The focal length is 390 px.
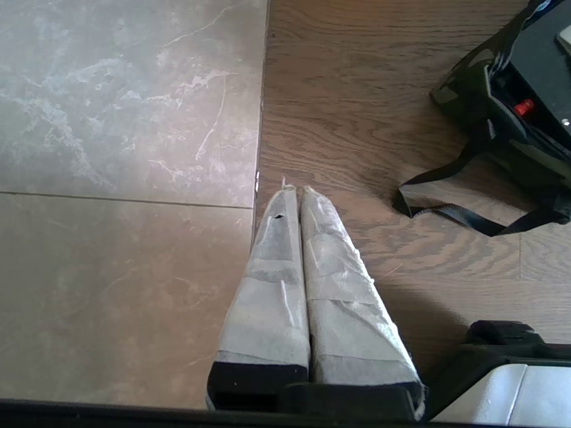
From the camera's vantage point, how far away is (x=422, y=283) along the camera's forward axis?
63.4cm

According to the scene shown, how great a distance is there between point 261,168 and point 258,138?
52mm

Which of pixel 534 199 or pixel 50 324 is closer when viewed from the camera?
pixel 50 324

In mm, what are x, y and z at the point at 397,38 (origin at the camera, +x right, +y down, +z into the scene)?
(193, -303, 669)

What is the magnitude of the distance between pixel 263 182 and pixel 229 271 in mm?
159

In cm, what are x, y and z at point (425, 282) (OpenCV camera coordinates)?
(22.9, 11.2, 63.5)

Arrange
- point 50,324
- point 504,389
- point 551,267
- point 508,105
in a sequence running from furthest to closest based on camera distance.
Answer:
point 551,267 > point 50,324 > point 508,105 > point 504,389

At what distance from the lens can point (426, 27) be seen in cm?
67.2

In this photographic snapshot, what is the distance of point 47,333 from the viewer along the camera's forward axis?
59.9 cm

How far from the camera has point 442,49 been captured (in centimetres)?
67.0

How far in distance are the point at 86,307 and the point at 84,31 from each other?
1.580ft

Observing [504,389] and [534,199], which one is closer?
[504,389]

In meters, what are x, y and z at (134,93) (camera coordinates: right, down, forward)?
(-0.262, -0.209, 0.645)

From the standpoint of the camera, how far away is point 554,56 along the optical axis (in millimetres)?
515

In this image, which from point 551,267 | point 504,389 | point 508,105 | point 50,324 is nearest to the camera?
point 504,389

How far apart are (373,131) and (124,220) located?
0.446 metres

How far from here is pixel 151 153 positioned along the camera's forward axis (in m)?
0.635

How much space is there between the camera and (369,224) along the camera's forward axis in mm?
639

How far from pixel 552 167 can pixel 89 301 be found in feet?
2.319

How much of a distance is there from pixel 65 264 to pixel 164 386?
26.0cm

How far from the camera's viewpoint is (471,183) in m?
0.650

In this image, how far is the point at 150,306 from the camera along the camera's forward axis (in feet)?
2.002

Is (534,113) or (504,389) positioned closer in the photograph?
(504,389)
